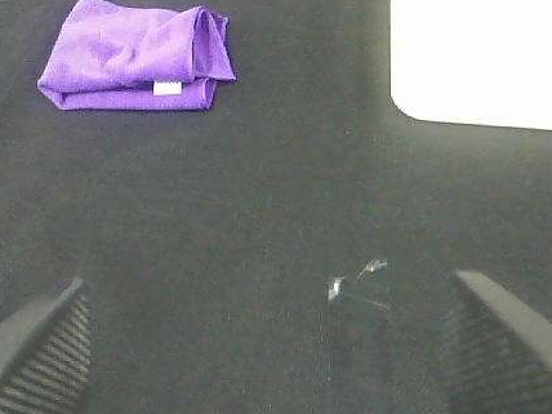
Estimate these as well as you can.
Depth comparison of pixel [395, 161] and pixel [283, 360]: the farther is pixel [395, 161].
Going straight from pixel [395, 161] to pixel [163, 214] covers 7.9 inches.
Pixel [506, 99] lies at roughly 21.7 inches from the camera.
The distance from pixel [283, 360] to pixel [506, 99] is 11.5 inches.
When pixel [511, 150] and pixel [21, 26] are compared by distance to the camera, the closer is pixel [511, 150].
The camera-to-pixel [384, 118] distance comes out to 23.0 inches.
